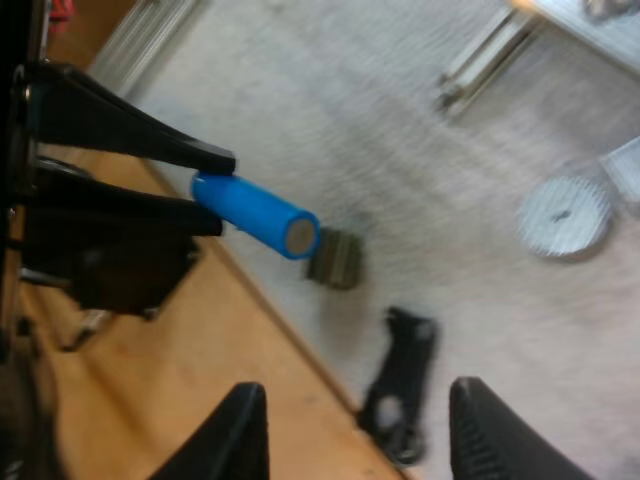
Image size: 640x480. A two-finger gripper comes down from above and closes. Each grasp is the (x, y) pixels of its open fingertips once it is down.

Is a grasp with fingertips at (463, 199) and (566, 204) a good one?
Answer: No

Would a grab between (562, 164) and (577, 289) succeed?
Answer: Yes

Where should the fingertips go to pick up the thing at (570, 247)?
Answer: [[520, 256], [621, 192]]

